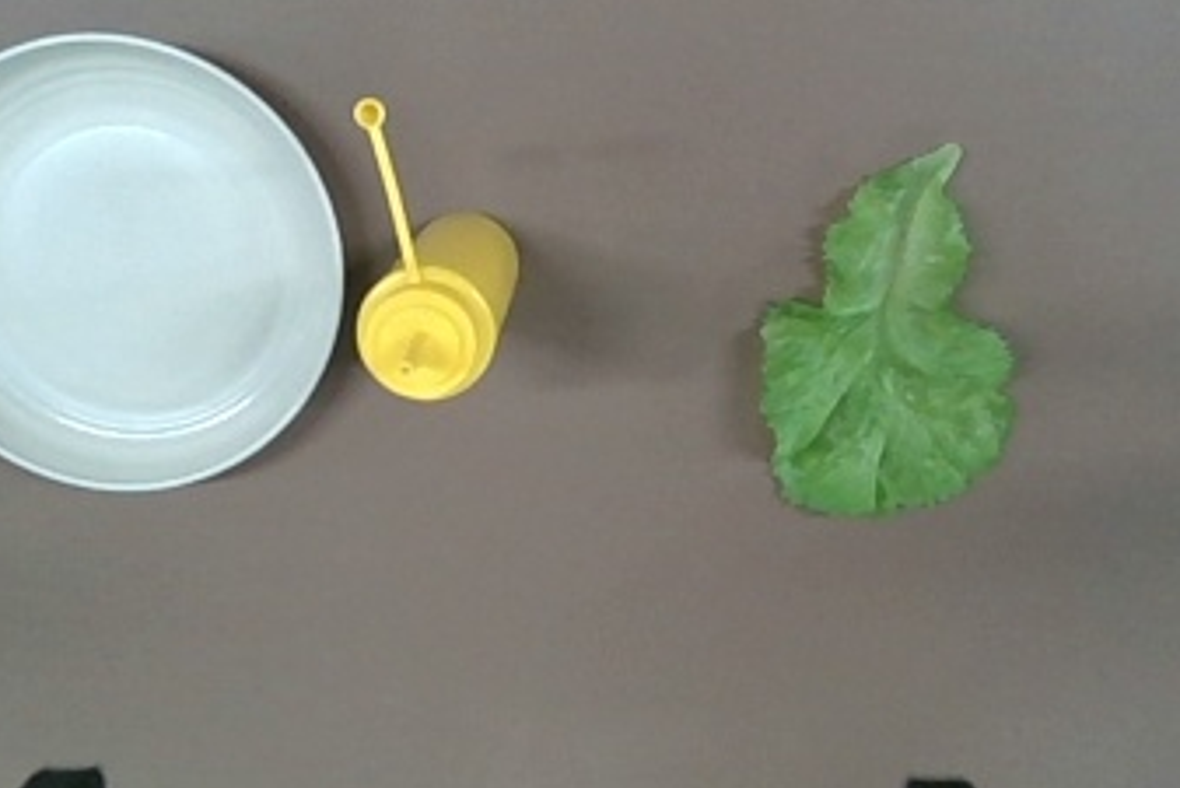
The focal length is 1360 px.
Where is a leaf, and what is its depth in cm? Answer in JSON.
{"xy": [884, 383], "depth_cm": 59.9}
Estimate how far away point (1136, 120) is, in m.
0.590
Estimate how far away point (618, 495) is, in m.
0.626
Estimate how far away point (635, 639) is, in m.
0.642
